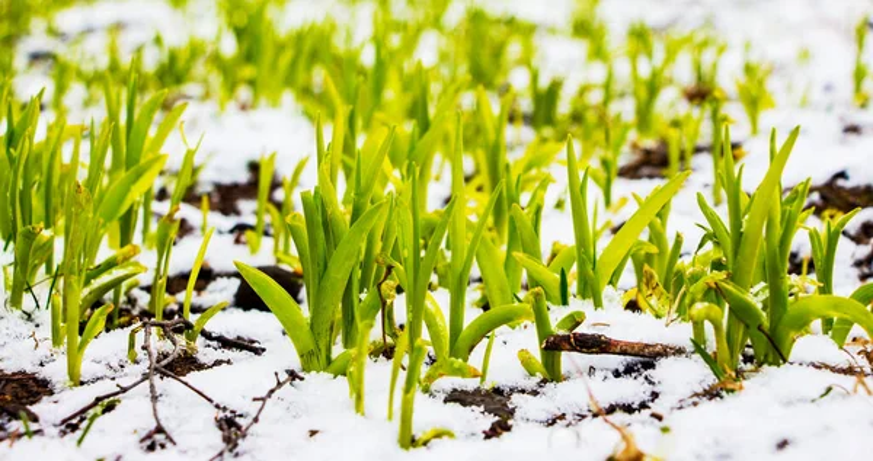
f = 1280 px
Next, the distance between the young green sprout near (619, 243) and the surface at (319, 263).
The young green sprout near (619, 243) and the surface at (319, 263) sit about 6.2 inches from each other.
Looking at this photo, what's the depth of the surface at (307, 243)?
The distance from the camera to the surface at (307, 243) comes out to 25.9 inches.
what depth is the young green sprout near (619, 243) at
The camera depth at the young green sprout near (619, 243) is 26.5 inches.
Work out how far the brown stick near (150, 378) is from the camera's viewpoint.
The range from the camera to the brown stick near (150, 378) is 23.5 inches.
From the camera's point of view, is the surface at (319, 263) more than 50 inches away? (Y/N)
N.
